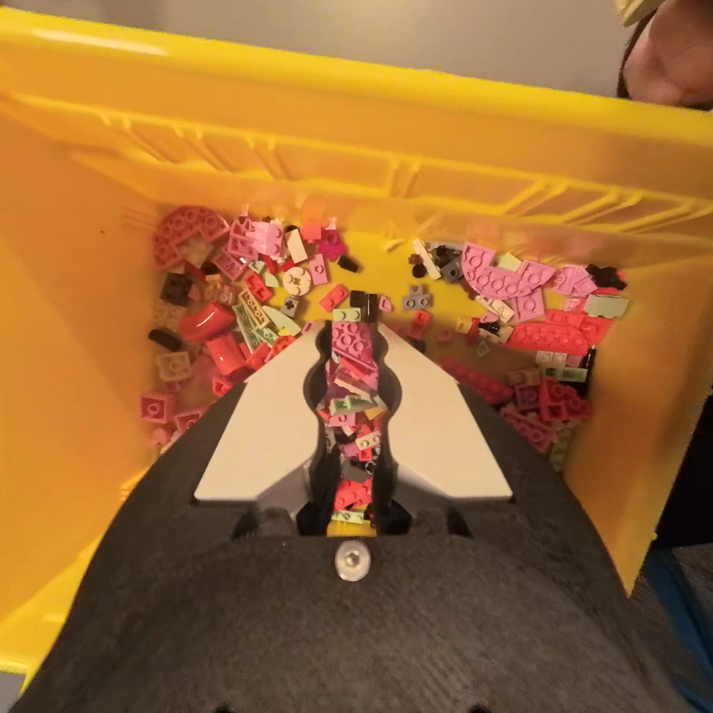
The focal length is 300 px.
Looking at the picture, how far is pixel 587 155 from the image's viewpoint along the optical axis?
7.9 centimetres

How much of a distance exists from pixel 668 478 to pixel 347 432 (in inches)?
6.09

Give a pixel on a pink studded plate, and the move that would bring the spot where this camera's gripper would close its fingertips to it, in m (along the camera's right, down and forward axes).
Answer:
(348, 339), offset (-0.005, 0.005, 0.019)

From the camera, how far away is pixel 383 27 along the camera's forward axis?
0.15m

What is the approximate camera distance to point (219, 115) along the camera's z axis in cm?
8.6

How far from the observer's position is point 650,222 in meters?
0.10

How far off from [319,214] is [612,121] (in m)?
0.11

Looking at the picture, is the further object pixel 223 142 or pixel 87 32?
pixel 223 142

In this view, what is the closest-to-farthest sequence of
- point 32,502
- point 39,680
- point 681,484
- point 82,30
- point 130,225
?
1. point 39,680
2. point 82,30
3. point 32,502
4. point 130,225
5. point 681,484

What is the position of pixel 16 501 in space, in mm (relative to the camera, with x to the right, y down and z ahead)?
(-138, 59, 122)

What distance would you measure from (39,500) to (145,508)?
121mm

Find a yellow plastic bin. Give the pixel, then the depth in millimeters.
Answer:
[347,154], 95 millimeters

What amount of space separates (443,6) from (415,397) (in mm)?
199

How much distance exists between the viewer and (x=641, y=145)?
0.238ft

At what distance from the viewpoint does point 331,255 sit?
0.545ft

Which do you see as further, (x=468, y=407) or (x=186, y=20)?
(x=186, y=20)

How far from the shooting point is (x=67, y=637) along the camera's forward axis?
45mm

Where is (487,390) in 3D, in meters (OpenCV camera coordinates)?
(0.078, 0.020, 0.178)

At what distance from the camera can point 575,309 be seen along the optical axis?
0.17m

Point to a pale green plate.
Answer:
[347, 314]
